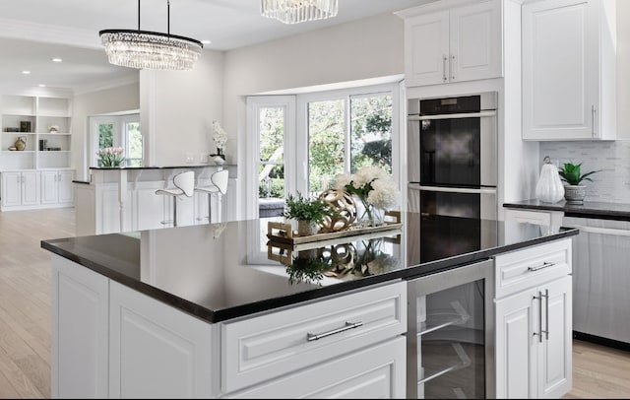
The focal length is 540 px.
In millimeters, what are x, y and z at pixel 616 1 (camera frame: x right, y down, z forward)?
(2101, -1381, 3791)

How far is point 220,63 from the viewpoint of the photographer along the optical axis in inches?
290

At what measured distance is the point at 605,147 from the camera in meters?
3.98

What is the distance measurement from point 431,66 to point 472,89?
0.40m

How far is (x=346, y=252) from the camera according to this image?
2014 millimetres

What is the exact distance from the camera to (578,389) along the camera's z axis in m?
2.48

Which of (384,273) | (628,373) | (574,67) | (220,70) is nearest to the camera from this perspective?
(384,273)

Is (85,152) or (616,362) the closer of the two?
(616,362)

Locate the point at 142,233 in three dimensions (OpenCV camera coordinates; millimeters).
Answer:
(-760, 149, 2396)

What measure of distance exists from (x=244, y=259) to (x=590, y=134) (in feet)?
9.39

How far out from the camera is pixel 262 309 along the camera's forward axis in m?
1.34

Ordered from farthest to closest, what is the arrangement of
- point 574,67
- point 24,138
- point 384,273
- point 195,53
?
point 24,138 > point 195,53 > point 574,67 > point 384,273

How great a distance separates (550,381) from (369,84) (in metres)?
4.12

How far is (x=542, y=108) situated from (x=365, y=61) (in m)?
2.11

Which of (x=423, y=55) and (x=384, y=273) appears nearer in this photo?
(x=384, y=273)

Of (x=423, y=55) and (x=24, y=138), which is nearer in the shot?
(x=423, y=55)

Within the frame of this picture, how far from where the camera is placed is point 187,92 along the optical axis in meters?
7.11

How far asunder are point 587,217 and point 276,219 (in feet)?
6.69

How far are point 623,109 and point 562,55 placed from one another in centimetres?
57

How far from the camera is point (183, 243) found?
85.7 inches

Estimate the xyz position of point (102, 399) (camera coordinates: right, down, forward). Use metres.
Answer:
(-0.63, 0.59, 1.62)

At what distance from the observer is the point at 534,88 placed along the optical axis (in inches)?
157

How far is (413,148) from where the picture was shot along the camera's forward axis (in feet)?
14.5
